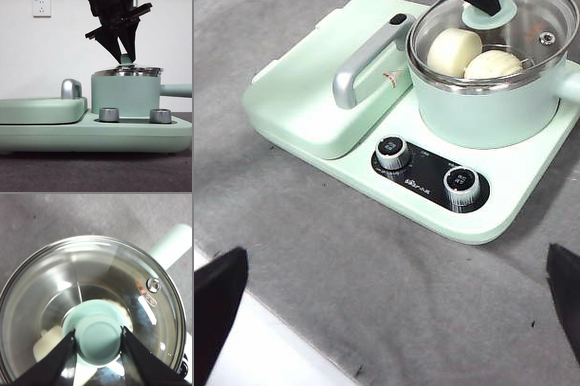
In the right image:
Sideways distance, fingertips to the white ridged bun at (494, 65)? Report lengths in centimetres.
Roughly 9.5 cm to the right.
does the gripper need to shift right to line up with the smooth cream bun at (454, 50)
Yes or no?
Yes.
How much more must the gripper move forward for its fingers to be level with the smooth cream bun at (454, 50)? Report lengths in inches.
The smooth cream bun at (454, 50) is 13.6 in ahead.
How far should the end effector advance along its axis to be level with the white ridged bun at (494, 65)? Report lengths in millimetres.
Close to 320 mm.
